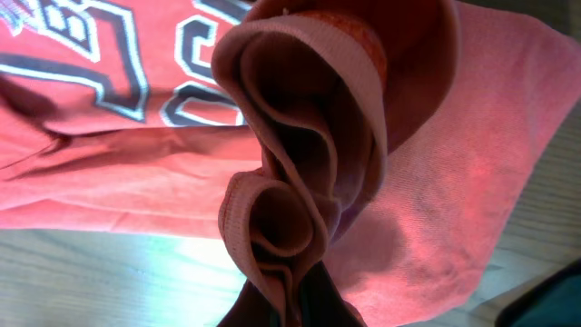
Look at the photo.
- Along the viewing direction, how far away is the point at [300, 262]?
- ~79 millimeters
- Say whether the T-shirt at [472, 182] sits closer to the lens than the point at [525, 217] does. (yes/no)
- yes
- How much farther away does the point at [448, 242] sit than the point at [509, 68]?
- ~37 millimeters
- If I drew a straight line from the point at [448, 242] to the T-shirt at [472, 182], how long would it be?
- ~42 millimeters
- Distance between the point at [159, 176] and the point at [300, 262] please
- ~119 millimeters
